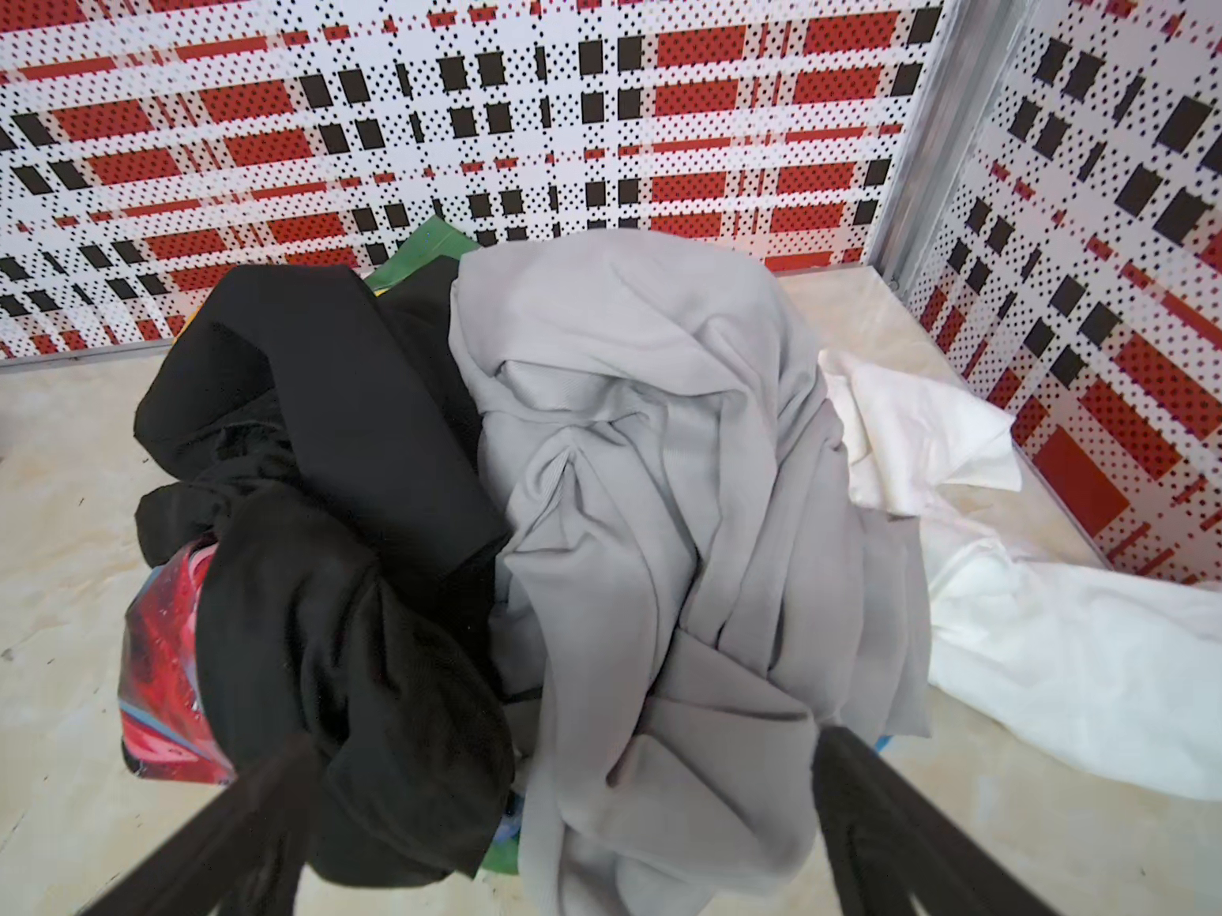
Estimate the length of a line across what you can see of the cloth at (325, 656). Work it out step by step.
Physical size ≈ 25.6 cm
Edge pixels: (312, 268), (333, 881)
Apparent size = sqrt((333 - 312)^2 + (881 - 268)^2) = 613 px
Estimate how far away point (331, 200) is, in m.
0.485
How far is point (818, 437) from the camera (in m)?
0.207
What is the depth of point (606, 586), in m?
0.219
